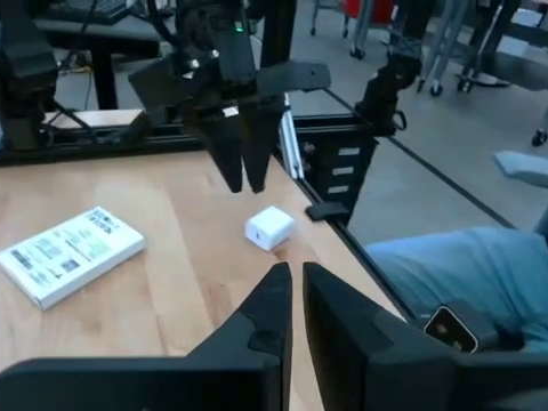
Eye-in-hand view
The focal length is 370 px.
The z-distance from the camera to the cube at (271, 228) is 411 millimeters.
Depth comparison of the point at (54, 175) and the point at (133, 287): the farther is the point at (54, 175).
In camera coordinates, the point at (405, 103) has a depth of 3458 millimeters.
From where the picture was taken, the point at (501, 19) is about 3523 millimeters away.
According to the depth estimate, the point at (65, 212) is 421 millimeters from the camera.
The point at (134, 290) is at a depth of 347 millimeters.
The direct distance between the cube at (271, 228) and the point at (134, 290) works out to 155 millimeters.
